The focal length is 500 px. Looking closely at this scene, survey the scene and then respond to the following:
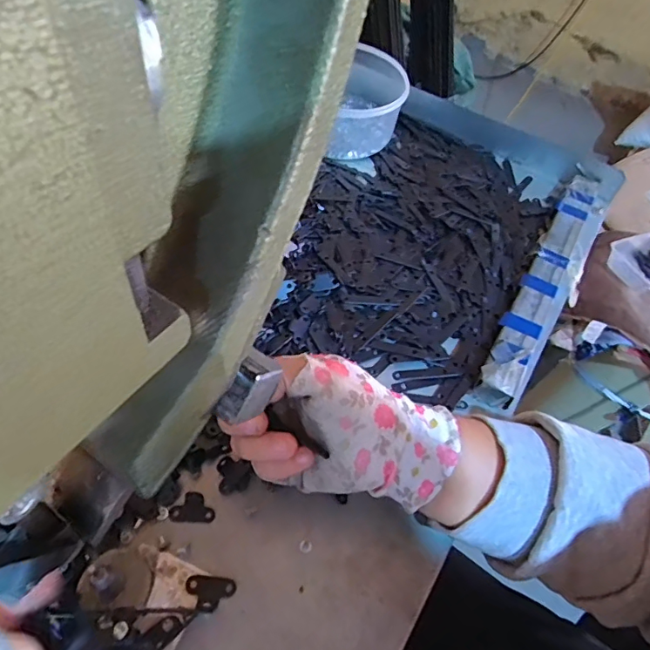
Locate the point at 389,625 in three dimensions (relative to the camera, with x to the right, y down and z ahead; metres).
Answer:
(0.039, 0.178, 0.304)

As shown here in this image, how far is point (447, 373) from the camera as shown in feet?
1.343

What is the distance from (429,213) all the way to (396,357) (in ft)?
0.610

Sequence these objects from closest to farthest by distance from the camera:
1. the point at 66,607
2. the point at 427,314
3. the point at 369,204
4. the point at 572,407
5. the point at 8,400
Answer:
the point at 8,400, the point at 66,607, the point at 427,314, the point at 369,204, the point at 572,407

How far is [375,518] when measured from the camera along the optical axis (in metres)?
0.338

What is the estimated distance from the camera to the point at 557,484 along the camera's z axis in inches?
11.77

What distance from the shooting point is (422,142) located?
24.52 inches

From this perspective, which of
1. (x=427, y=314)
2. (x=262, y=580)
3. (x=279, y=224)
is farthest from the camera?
(x=427, y=314)

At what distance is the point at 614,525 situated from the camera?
29.4cm

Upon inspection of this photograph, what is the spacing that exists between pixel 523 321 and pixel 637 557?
193mm

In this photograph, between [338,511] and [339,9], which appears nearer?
[339,9]

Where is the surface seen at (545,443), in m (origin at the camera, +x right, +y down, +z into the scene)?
(0.137, 0.073, 0.318)

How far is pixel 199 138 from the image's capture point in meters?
0.136

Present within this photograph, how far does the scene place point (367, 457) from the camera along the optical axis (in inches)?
11.57

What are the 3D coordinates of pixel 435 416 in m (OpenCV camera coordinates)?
(0.067, 0.056, 0.308)

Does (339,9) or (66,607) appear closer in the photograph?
(339,9)

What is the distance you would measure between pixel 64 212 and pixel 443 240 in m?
0.462

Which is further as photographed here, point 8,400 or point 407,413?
point 407,413

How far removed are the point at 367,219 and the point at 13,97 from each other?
0.460 m

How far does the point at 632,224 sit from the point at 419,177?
151.2cm

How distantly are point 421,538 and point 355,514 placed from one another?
45 millimetres

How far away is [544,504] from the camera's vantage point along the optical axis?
0.978ft

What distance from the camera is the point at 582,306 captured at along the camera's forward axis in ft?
3.030
